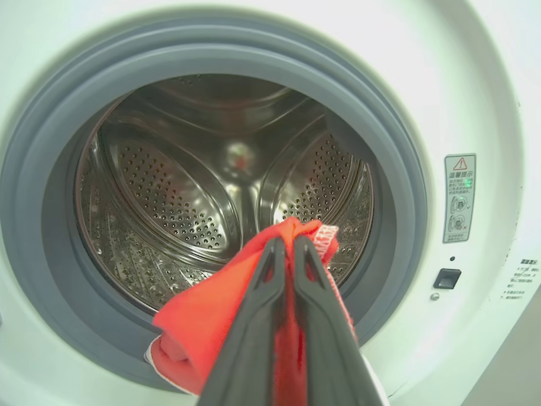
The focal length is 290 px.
Q: the depth at the spot at pixel column 6, row 392? In cm, please. No need to be exact. Use a full sentence.
A: The camera sees the spot at pixel column 6, row 392 at a depth of 25 centimetres.
Q: The spot at pixel column 227, row 176 from the spot at pixel column 449, row 210, distance? In cm, please. No need to be exact. Use a full sentence.
A: The spot at pixel column 227, row 176 and the spot at pixel column 449, row 210 are 39 centimetres apart.
Q: Check which of the spot at pixel column 482, row 360 and the spot at pixel column 449, row 210 is farther from the camera. Use a full sentence.
A: Given the spot at pixel column 482, row 360 and the spot at pixel column 449, row 210, the farther one from the lens is the spot at pixel column 482, row 360.
Q: Please compute the straight-line distance between the spot at pixel column 453, row 82 and the spot at pixel column 374, row 120. In cm, please. No need to be exact. Use a full sentence.
A: The spot at pixel column 453, row 82 and the spot at pixel column 374, row 120 sit about 6 centimetres from each other.
